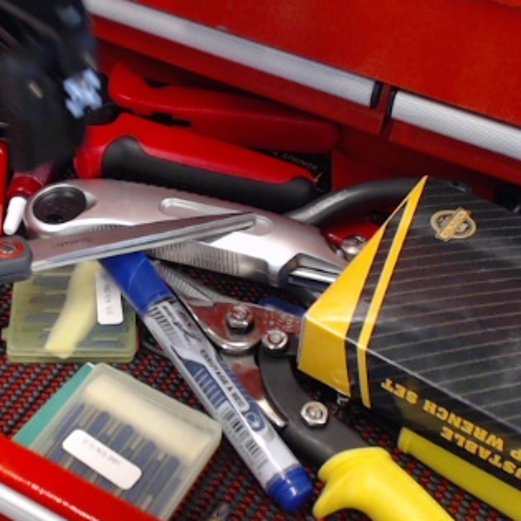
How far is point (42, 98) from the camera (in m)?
0.30
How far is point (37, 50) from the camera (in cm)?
29.6
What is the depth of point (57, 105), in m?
0.31
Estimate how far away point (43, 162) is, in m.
0.34
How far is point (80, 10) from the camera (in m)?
0.29
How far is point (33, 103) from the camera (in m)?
0.30
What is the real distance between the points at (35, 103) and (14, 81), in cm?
0.9
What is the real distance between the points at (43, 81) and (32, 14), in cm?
2.2
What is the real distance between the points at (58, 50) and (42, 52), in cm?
0.5
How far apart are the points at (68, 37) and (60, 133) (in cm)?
5.6
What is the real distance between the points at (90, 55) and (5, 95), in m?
0.03
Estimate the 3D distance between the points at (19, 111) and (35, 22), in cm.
3.3
